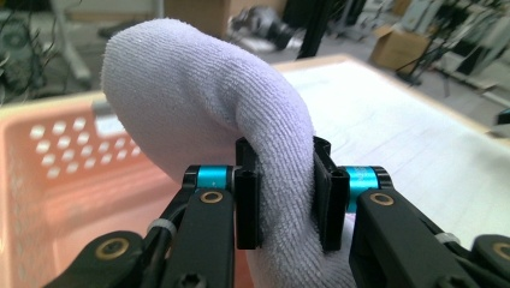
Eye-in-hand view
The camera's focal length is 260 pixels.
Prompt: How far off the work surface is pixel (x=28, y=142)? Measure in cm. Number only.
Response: 5.8

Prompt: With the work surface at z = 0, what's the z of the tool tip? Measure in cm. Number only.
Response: 15.7

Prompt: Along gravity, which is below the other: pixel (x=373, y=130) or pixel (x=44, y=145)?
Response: pixel (x=373, y=130)

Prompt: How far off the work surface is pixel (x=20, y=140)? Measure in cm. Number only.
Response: 6.2

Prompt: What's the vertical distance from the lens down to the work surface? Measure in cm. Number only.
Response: 23.1

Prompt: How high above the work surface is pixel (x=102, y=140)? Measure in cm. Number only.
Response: 4.3

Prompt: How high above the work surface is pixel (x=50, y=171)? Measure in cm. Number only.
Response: 2.1

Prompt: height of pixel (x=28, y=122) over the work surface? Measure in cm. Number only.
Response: 7.5

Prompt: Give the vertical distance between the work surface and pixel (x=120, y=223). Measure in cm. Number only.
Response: 0.0

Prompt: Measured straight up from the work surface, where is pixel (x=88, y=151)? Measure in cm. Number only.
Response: 3.3

